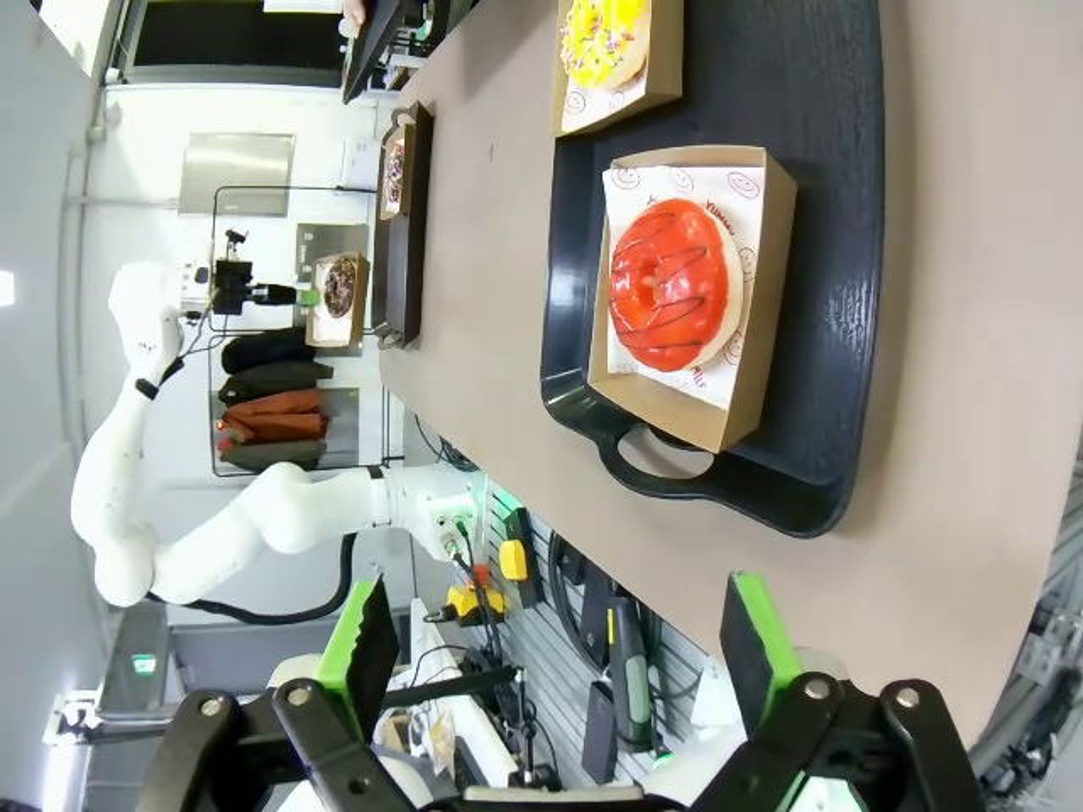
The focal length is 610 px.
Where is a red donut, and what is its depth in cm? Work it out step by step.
Position in the image: (674, 274)
Edge pixels: (676, 200), (676, 369)
Span in pixels = 369 - 200 = 169 px
Real span ≈ 9.1 cm
Depth = focal length × real span / span in pixels = 610 × 9.1 / 169 = 32.8 cm
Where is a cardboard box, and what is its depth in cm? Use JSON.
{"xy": [701, 423], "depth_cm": 31.5}
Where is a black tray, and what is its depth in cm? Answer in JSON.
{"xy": [784, 76], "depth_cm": 26.5}
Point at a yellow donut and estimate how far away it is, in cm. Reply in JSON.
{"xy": [606, 43], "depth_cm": 34.8}
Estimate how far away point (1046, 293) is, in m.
0.17
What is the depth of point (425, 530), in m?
1.09
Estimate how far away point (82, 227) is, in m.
3.45
